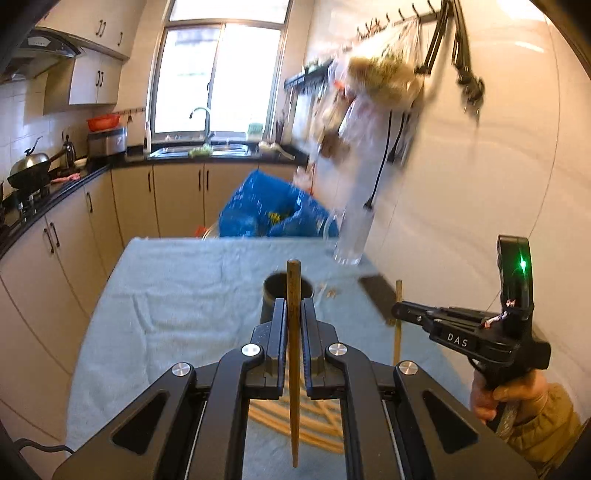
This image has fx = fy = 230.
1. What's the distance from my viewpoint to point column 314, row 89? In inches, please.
approx. 51.4 inches
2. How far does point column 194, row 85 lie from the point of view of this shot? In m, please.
approx. 1.516 meters
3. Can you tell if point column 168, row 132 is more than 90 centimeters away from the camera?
yes
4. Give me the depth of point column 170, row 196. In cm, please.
approx. 137.8 centimeters
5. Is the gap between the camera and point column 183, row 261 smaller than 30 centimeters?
no
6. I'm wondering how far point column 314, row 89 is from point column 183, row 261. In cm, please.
approx. 143.7 centimeters
